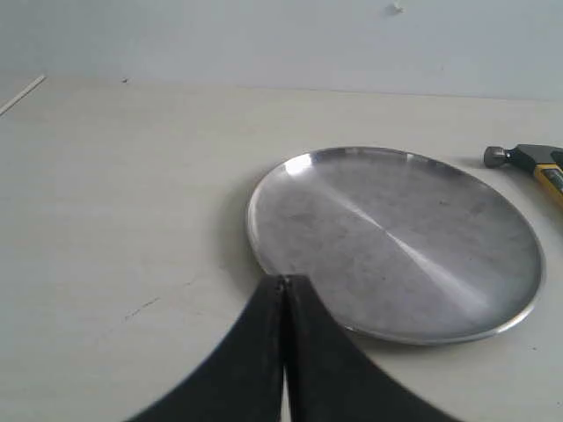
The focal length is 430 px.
Prompt: How far off is the plate @ <492, 308> from the point at <249, 171>? Not visible? Then just say "missing".
Response: 271 mm.

Prompt: What's the camera depth reading for the point at <520, 183>?
Response: 489 mm.

Prompt: How much distance separates the camera from the point at <462, 262>?
Response: 376 mm.

